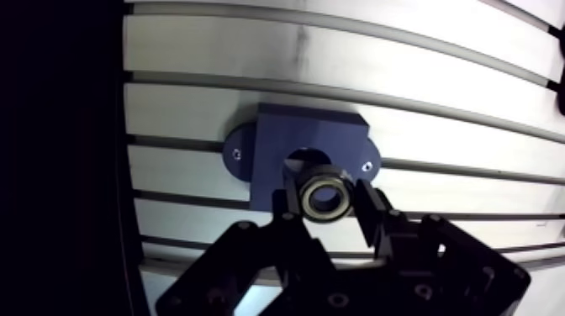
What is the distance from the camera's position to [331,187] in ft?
0.570

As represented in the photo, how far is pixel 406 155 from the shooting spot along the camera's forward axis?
0.245 meters

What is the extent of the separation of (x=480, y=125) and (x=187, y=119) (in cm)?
24.1

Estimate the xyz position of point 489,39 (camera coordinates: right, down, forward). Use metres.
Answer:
(0.174, -0.097, 0.199)

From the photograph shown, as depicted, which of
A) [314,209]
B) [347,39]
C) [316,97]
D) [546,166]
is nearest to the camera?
[314,209]

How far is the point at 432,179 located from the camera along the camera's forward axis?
0.256 m

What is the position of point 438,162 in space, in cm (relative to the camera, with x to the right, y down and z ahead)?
(14.3, 0.1, 24.9)

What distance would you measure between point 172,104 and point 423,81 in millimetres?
186

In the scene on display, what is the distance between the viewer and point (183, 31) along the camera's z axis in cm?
20.0

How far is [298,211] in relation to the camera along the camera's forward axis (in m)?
0.142

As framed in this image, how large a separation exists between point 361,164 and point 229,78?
11.5cm

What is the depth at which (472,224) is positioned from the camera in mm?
280

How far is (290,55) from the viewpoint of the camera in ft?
0.688

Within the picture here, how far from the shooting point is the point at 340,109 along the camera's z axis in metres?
0.228

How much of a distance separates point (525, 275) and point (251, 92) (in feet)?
0.640

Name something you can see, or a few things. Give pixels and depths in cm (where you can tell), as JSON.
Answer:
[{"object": "round bore", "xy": [304, 157]}, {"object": "steel ring bearing", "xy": [325, 195]}, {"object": "blue housing", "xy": [295, 139], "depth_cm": 21.2}]

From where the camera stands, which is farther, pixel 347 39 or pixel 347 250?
pixel 347 250

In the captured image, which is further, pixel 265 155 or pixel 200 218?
pixel 200 218
